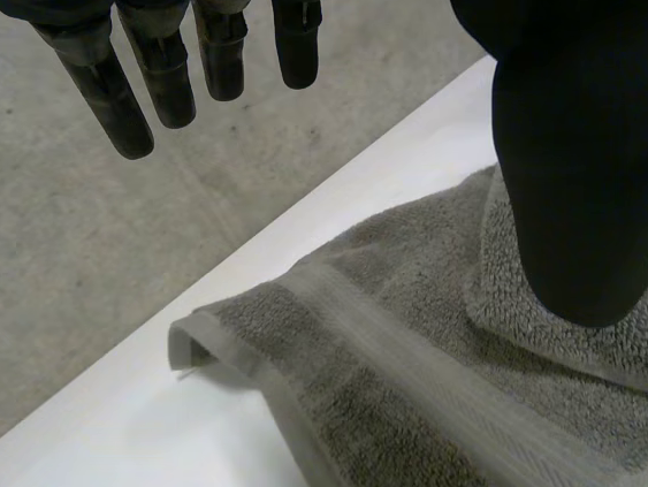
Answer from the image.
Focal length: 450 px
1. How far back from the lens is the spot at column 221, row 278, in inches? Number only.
24.4
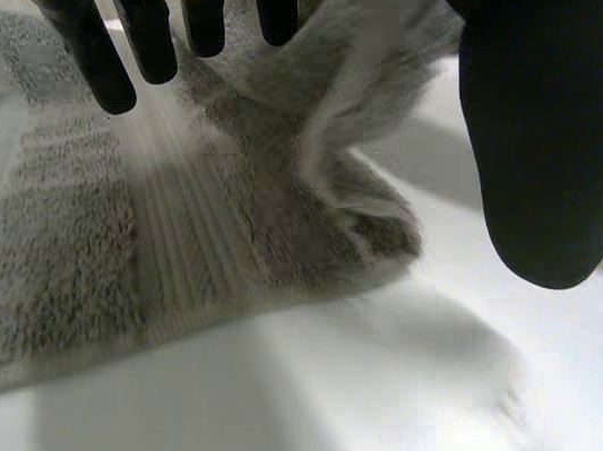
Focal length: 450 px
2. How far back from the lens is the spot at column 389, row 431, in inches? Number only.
5.2
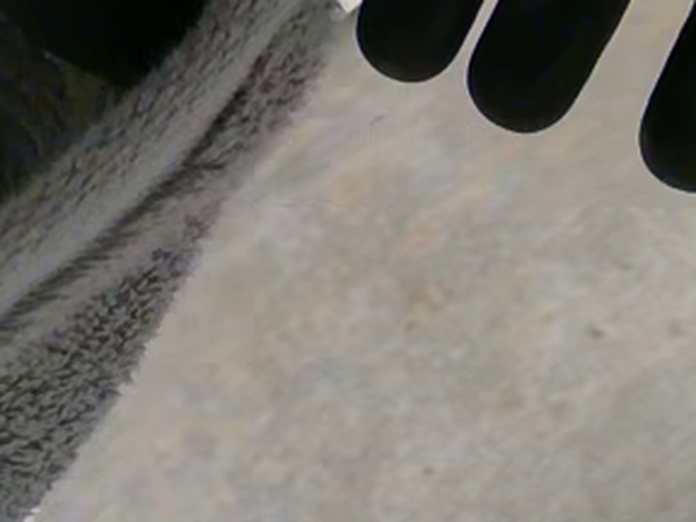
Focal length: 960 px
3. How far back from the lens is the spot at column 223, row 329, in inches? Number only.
35.6
